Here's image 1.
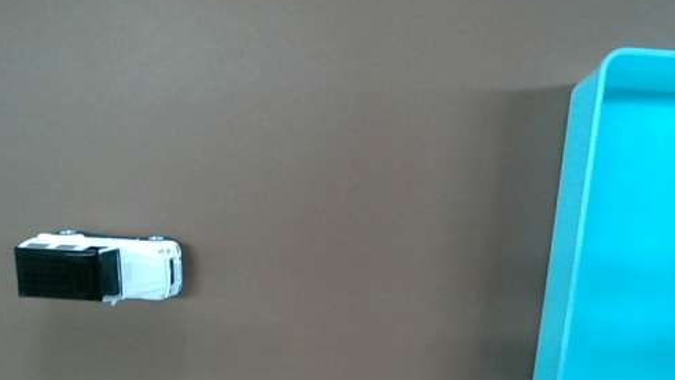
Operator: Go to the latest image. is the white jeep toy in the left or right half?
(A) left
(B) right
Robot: A
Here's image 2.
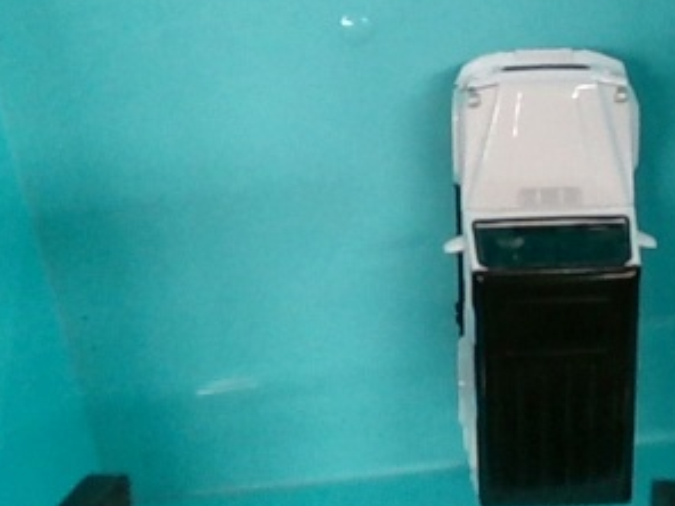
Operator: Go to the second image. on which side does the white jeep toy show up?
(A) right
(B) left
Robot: A
